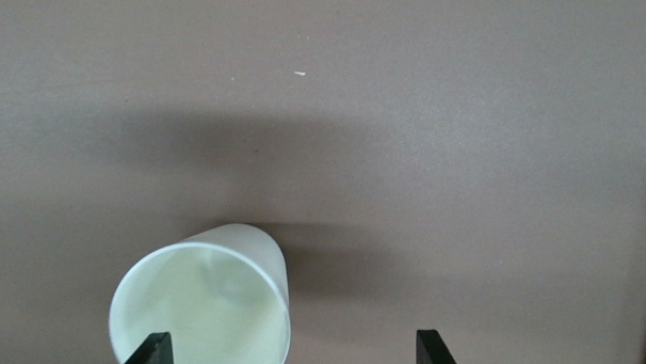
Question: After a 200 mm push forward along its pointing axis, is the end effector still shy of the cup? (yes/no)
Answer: No.

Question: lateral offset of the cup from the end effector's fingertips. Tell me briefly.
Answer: Around 55 mm to the left.

